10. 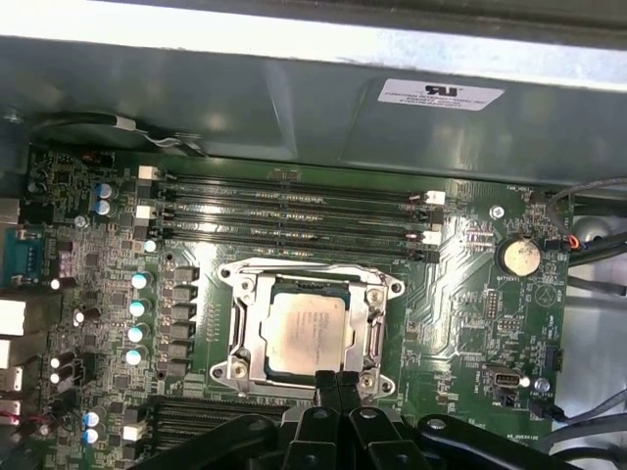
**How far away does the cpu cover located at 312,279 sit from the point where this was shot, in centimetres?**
Around 21.0 centimeters.

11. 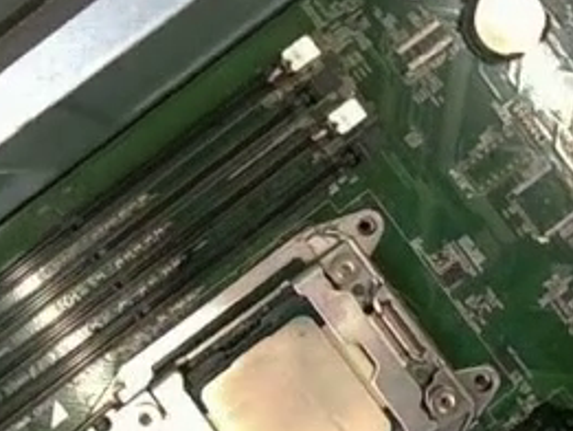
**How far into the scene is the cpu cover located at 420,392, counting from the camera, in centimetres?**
Around 24.8 centimeters.

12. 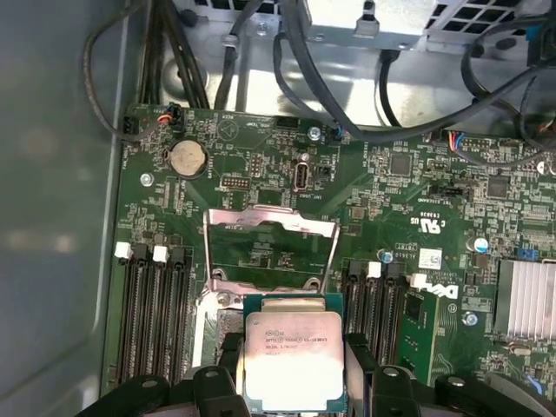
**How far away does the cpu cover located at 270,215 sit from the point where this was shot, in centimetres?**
Around 20.0 centimeters.

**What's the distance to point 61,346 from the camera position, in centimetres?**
Around 16.3 centimeters.

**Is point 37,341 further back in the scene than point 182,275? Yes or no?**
No.

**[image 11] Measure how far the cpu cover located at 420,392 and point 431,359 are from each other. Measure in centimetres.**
Around 1.0 centimeters.

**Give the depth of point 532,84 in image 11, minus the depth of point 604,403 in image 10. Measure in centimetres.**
8.1 centimeters.

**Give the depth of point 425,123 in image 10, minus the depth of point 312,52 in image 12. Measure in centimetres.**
-8.3 centimeters.

